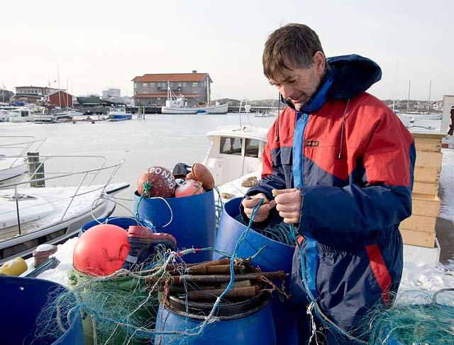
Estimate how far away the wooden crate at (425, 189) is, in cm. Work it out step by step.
Edge pixels: (413, 187), (438, 189)
Actual size ≈ 33.6 cm
Size in the image = sqrt((438 - 413)^2 + (189 - 187)^2) = 25 px
Focal length ≈ 360 px
Depth = focal length * actual size / size in the image = 360 * 33.6 / 25 = 483.8 cm
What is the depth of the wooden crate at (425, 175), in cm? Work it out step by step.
Edge pixels: (414, 174), (440, 174)
Actual size ≈ 33.7 cm
Size in the image = 440 - 414 = 26 px
Depth = focal length * actual size / size in the image = 360 * 33.7 / 26 = 466.6 cm
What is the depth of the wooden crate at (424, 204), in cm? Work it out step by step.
Edge pixels: (412, 205), (440, 205)
Actual size ≈ 35.6 cm
Size in the image = 440 - 412 = 28 px
Depth = focal length * actual size / size in the image = 360 * 35.6 / 28 = 457.7 cm
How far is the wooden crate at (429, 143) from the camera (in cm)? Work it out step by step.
Edge pixels: (412, 134), (443, 135)
Actual size ≈ 39.1 cm
Size in the image = sqrt((443 - 412)^2 + (135 - 134)^2) = 31 px
Depth = focal length * actual size / size in the image = 360 * 39.1 / 31 = 454.1 cm
